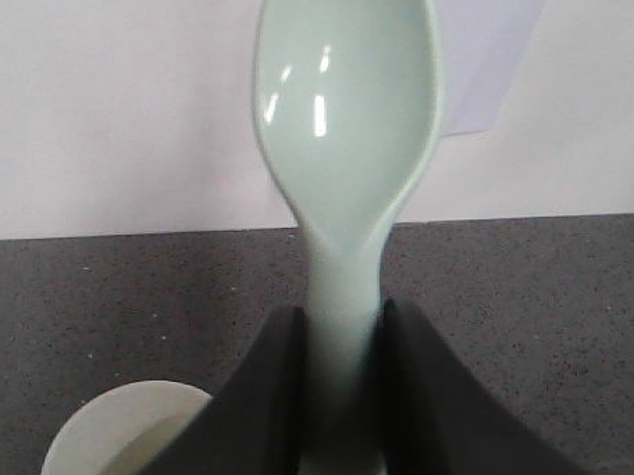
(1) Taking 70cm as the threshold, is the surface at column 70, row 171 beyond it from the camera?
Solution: No.
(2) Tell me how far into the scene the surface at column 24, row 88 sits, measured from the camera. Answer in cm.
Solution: 47.5cm or so.
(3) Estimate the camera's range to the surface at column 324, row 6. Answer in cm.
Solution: 13.0cm, roughly.
